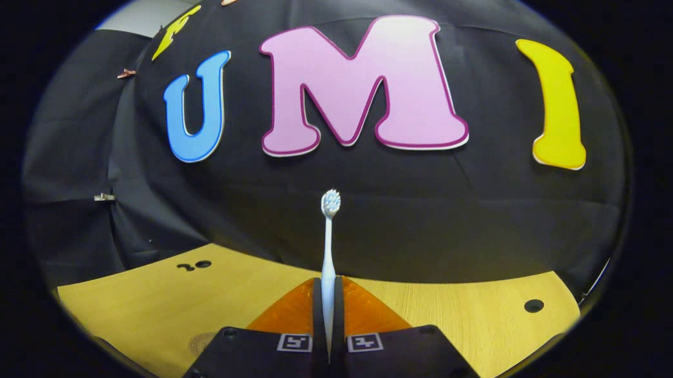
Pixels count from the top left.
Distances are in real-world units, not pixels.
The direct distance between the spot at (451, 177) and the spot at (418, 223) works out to 105 mm.
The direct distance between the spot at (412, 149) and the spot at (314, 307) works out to 276 mm.
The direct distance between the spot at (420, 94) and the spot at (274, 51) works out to 283 mm.
